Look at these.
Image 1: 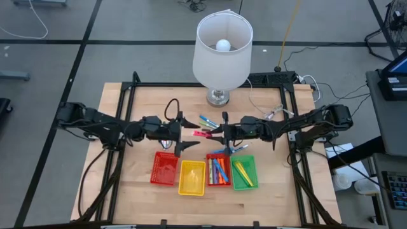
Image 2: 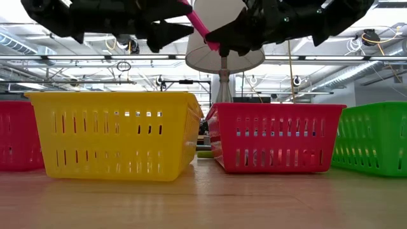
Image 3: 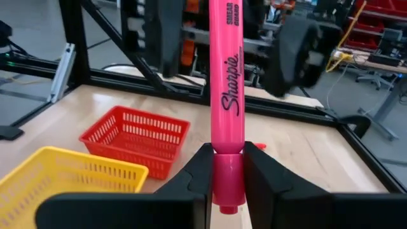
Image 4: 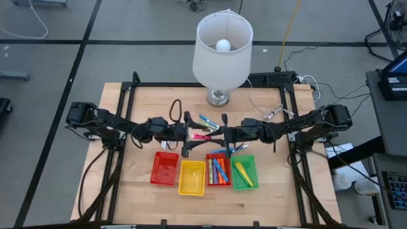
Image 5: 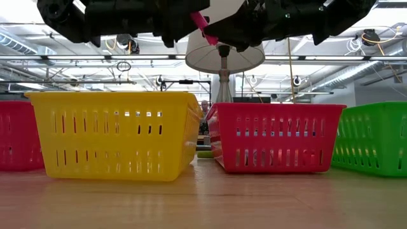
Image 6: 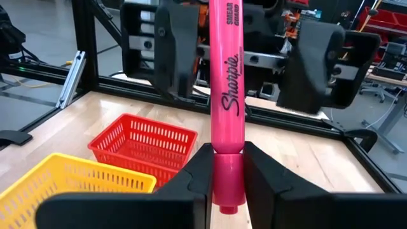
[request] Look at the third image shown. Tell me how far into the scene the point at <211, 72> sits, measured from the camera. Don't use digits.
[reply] Ten centimetres
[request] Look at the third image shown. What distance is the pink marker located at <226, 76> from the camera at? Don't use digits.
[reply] Ten centimetres
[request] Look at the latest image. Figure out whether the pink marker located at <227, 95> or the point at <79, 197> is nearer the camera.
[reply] The point at <79, 197>
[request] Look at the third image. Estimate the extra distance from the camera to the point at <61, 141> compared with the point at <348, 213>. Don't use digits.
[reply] Thirty-four centimetres
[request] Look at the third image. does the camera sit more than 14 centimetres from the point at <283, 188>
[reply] Nope
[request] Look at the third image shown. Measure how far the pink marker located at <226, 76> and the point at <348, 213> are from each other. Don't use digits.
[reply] Eight centimetres
